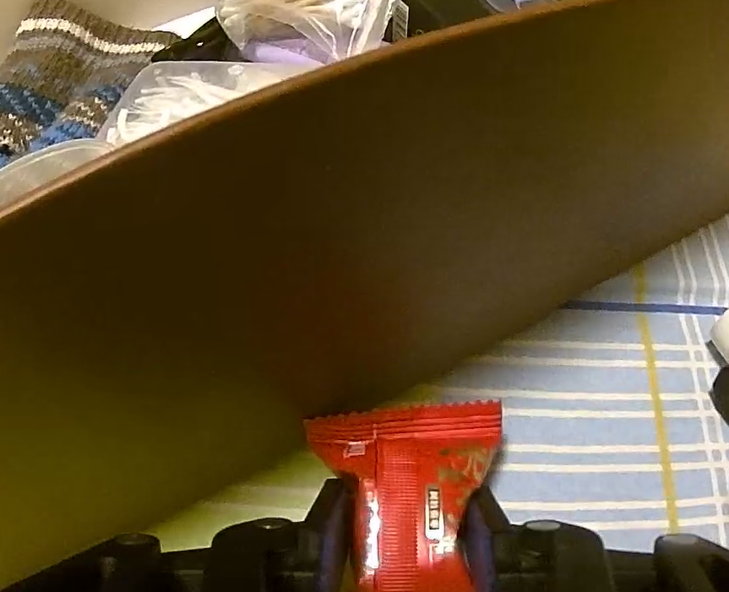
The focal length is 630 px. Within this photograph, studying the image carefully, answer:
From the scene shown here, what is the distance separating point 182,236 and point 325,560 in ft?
0.20

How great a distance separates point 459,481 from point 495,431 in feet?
0.06

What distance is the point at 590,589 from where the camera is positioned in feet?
0.25

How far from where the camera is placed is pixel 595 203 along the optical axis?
0.498ft

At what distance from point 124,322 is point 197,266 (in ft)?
0.05

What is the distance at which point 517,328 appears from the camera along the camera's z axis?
192 millimetres

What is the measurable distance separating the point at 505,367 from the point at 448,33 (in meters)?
0.12

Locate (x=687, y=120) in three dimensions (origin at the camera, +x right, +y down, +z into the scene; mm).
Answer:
(81, -47, 142)

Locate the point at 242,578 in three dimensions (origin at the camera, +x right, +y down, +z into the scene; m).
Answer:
(-0.018, 0.040, 0.083)

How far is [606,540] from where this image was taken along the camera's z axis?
0.16 meters

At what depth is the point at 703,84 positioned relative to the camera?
0.428ft

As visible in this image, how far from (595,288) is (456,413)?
83 mm

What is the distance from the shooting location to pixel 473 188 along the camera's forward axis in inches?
4.67

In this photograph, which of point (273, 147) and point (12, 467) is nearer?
point (273, 147)

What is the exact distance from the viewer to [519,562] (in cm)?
9.7

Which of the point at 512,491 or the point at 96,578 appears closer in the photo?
the point at 96,578

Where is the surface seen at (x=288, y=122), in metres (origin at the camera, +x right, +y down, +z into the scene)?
(-0.011, -0.024, 0.084)

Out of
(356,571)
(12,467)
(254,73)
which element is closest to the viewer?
(12,467)

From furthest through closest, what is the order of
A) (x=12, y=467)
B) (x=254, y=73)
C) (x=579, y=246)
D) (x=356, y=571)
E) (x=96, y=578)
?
(x=254, y=73)
(x=579, y=246)
(x=356, y=571)
(x=12, y=467)
(x=96, y=578)

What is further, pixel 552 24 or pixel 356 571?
pixel 356 571

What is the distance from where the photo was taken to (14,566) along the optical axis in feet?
0.45

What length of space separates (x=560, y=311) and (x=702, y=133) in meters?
0.08

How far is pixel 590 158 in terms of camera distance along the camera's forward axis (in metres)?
0.13
